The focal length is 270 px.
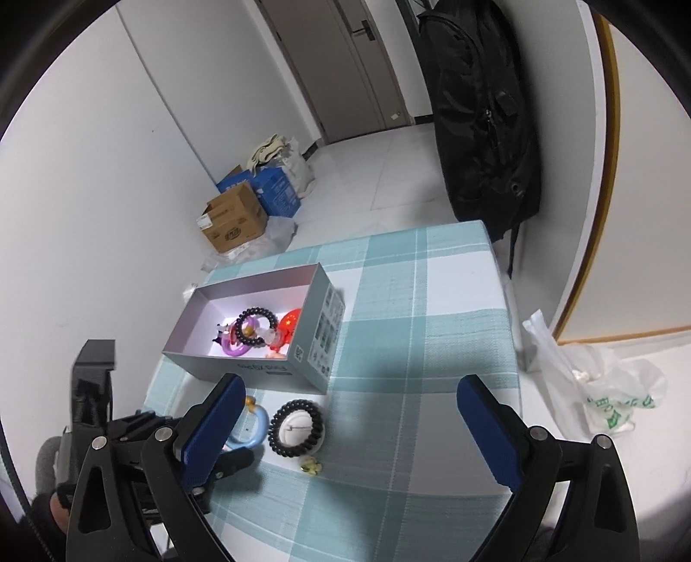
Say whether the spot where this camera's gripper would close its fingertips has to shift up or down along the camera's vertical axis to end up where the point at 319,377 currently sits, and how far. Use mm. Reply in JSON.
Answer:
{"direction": "down", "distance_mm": 25}

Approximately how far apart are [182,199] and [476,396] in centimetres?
134.4

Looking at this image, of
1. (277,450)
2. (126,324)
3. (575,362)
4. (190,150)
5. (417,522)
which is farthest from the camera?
(190,150)

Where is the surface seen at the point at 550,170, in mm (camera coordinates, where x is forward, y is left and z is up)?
(277, -293, 190)

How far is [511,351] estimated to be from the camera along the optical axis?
174 millimetres

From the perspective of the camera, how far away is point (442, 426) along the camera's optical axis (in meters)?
0.162

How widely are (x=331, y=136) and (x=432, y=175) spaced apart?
146.8cm

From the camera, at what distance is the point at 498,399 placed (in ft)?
0.515

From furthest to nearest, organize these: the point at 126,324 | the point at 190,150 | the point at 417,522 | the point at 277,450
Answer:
the point at 190,150, the point at 126,324, the point at 277,450, the point at 417,522

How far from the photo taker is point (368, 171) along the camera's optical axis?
149.0 centimetres

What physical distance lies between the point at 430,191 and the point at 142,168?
1319 mm

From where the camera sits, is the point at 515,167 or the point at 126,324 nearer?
the point at 515,167

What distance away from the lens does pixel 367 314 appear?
254mm

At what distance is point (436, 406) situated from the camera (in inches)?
6.81

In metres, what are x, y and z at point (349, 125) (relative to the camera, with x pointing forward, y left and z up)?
(2.076, 0.030, 1.604)

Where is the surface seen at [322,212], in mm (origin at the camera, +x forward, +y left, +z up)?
(1318, 153, 448)

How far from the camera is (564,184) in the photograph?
246 millimetres

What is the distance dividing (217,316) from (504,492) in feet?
1.160

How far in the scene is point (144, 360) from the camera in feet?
2.680

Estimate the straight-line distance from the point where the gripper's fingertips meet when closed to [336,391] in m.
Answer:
0.092

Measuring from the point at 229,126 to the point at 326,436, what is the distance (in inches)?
67.64

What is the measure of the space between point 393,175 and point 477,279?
51.86 inches

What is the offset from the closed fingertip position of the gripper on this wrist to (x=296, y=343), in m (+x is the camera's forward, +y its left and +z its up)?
(0.053, 0.040, 0.006)

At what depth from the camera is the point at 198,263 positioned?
1.109 metres

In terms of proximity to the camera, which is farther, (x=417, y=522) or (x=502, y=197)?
(x=502, y=197)

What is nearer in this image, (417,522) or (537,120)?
(417,522)

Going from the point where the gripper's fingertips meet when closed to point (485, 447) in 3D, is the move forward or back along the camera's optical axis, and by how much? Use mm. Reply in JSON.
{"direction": "back", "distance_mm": 56}
